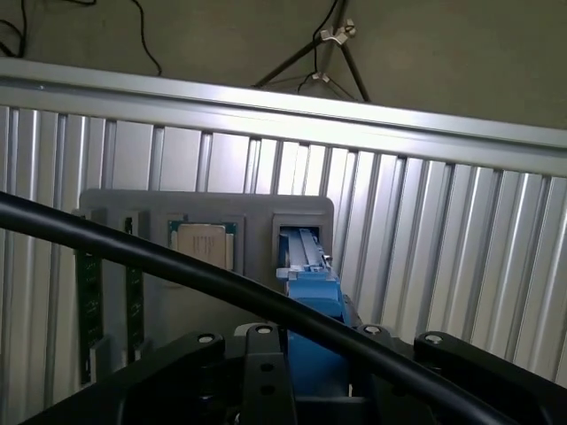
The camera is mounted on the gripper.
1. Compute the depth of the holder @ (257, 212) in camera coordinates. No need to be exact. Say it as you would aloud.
Twenty-eight centimetres
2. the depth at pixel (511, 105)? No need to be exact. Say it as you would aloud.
One hundred fifteen centimetres
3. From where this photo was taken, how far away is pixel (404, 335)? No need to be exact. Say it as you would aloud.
Thirty centimetres
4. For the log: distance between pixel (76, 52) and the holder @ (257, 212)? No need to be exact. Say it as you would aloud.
One hundred eighteen centimetres
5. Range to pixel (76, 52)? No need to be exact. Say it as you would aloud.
One hundred eleven centimetres
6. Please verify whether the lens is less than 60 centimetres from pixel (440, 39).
No
